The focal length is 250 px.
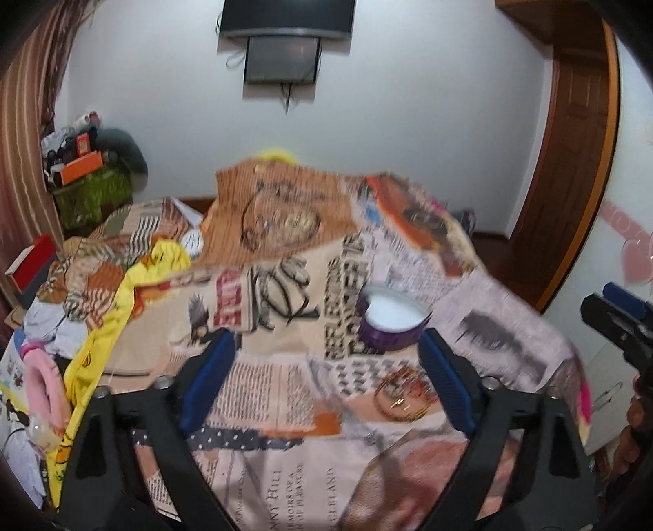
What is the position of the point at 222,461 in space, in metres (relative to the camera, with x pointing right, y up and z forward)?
(-0.093, -0.175, 0.155)

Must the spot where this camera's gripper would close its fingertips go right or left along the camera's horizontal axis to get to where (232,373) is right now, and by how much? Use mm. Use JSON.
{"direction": "left", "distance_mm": 97}

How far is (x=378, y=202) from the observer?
0.838m

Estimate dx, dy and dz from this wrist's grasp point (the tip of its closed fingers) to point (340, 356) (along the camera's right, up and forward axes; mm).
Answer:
(15, -72, 144)

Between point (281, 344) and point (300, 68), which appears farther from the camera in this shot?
point (300, 68)

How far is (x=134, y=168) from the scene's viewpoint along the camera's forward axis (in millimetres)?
1182

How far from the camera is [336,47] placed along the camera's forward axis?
3.411ft

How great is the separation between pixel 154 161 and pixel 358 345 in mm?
1694

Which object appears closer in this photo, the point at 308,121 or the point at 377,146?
the point at 308,121

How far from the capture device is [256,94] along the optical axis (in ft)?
3.803

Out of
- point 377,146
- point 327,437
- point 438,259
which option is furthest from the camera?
point 377,146

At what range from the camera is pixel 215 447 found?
165 millimetres

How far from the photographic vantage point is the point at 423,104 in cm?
128.2

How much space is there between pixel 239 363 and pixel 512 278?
6.618 feet

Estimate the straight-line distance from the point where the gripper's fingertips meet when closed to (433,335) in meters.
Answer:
0.055

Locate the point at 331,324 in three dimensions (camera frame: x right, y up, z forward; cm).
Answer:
(0.6, -8.2, 32.5)

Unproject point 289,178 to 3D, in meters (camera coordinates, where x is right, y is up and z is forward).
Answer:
(-0.114, 0.251, 0.713)

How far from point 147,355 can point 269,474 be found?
0.714 feet

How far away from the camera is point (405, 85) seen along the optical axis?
120.4cm

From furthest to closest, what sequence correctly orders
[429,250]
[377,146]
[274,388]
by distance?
[377,146], [429,250], [274,388]

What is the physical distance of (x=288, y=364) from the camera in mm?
253

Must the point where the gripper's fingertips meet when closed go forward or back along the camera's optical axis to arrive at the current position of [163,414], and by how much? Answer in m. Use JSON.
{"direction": "back", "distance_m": 0.078}

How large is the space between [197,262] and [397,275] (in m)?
0.477

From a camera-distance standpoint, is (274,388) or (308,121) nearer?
(274,388)

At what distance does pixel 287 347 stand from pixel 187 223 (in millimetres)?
824

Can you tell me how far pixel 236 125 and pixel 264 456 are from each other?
5.046ft

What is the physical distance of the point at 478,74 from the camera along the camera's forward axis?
3.696 ft
